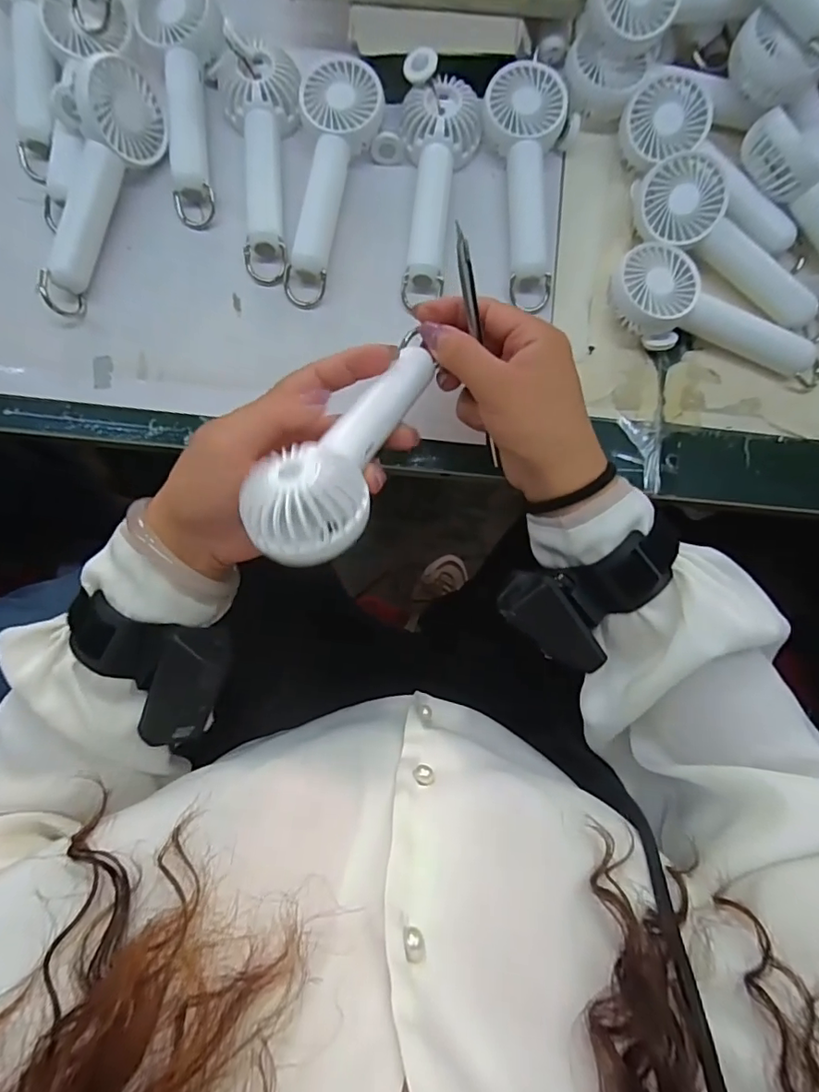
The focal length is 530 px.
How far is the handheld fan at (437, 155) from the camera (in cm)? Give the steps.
Edges: (437, 77), (440, 296)
Real size ≈ 15.4 cm
Size in the image = √((440 - 437)² + (296 - 77)²) = 219 px
Distance = focal length × real size / size in the image = 530 × 15.4 / 219 = 37.3 cm
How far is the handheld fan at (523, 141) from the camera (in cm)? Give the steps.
Edges: (526, 59), (526, 311)
Real size ≈ 17.8 cm
Size in the image = 311 - 59 = 252 px
Distance = focal length × real size / size in the image = 530 × 17.8 / 252 = 37.4 cm
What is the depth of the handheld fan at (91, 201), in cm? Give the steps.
Edges: (119, 53), (77, 317)
Real size ≈ 17.7 cm
Size in the image = √((119 - 77)² + (317 - 53)²) = 267 px
Distance = focal length × real size / size in the image = 530 × 17.7 / 267 = 35.1 cm
